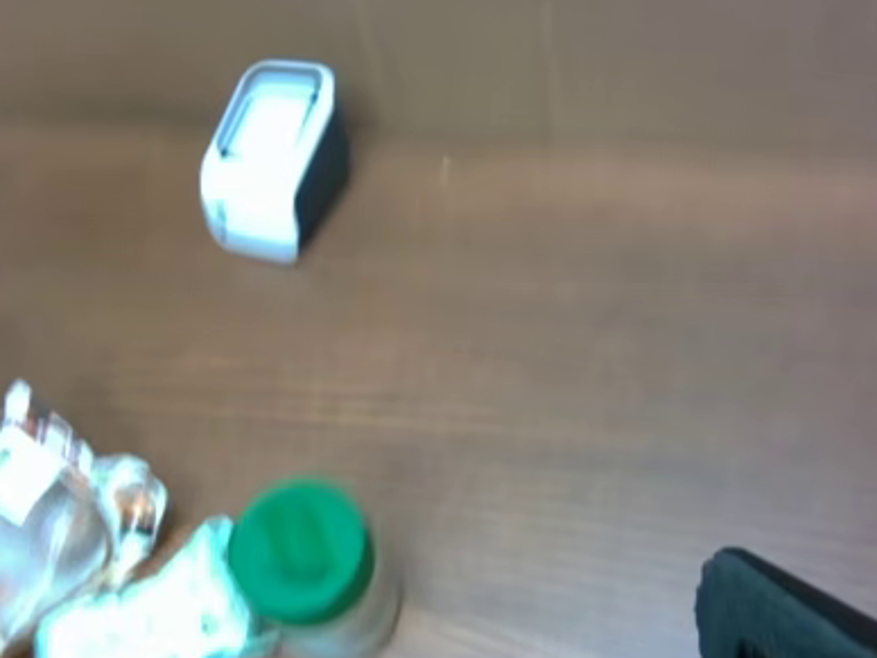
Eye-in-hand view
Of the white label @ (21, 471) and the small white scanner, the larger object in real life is the small white scanner.
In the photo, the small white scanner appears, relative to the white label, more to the right.
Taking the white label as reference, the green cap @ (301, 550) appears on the right side in the photo.
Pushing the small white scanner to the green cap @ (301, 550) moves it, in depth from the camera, closer
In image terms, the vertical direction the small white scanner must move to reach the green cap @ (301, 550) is down.
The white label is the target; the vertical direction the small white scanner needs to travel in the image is down.
